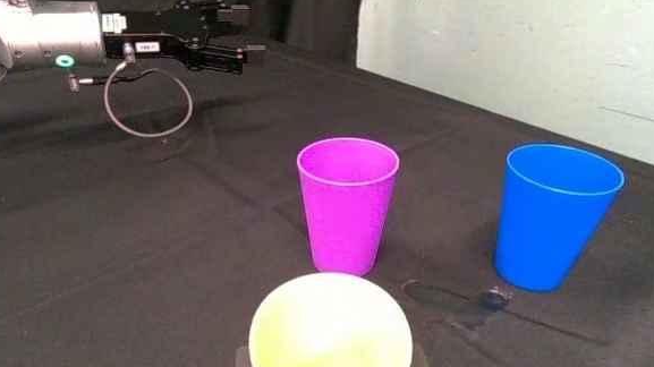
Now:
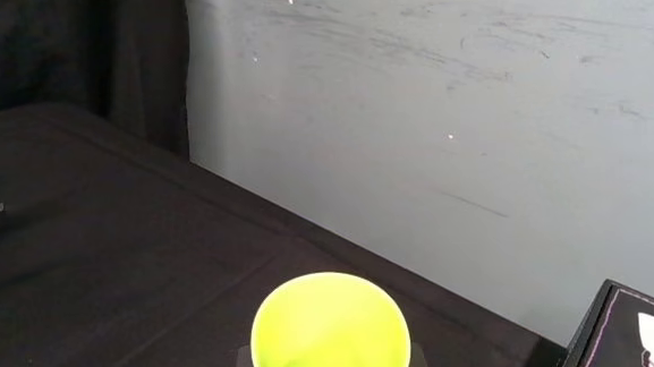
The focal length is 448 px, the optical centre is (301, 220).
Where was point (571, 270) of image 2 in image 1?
out of view
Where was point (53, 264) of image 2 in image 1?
[273, 122]
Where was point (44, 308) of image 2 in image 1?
[274, 144]
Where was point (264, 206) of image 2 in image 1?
[441, 99]
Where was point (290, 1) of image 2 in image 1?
out of view
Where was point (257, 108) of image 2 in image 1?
[418, 43]
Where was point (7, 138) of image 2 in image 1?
hidden
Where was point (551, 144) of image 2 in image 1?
out of view
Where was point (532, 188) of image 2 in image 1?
out of view
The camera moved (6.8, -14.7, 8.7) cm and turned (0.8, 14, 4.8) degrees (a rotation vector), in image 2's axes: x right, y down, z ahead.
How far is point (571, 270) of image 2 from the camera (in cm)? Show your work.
In image 1: out of view, so can't triangulate
Estimated depth ≈ 59.7 cm
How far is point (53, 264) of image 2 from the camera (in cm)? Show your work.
In image 1: (273, 122)
Lens distortion: small
Corrected for the turn = (273, 122) rotated by (-0.8, -14, -4.8) degrees = (151, 131)
Shift in y = 131 - 264 = -133 px
Pixels from centre = 131 - 220 = -89 px
Depth = (focal length · move down - pixels from centre · move ahead) / shift = (448 · (-14.7) - (-89) · 8.7) / (-133) = (-6585.6 - (-774.3)) / (-133) = -5811.3 / (-133) = 43.7 cm
